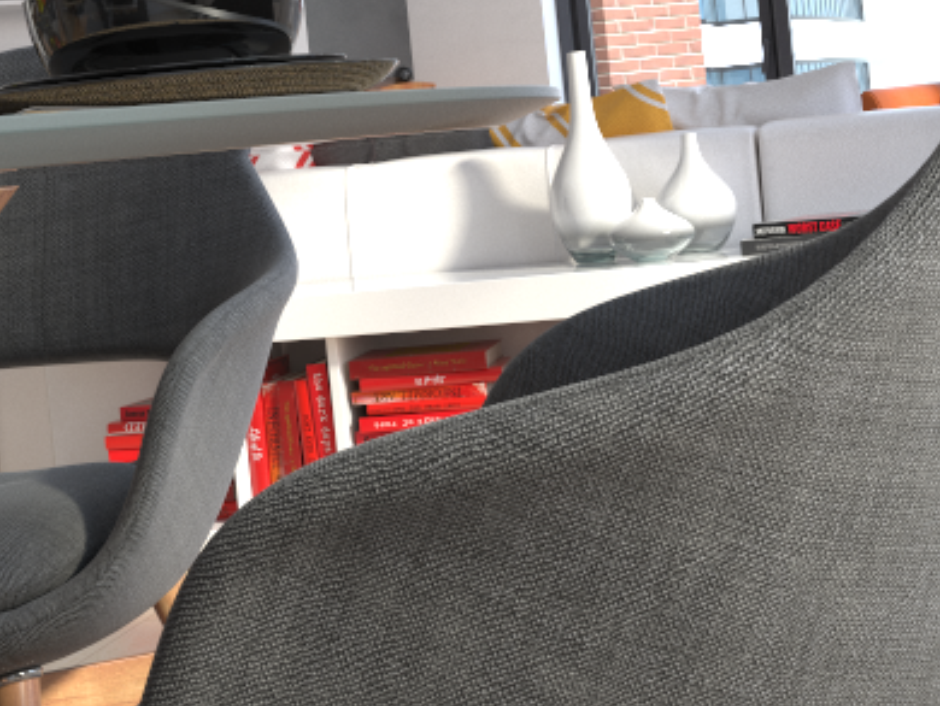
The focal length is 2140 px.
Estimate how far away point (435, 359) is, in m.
4.028
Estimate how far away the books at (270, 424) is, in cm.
411.9
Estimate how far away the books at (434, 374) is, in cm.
403.2
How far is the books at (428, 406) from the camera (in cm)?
403.2
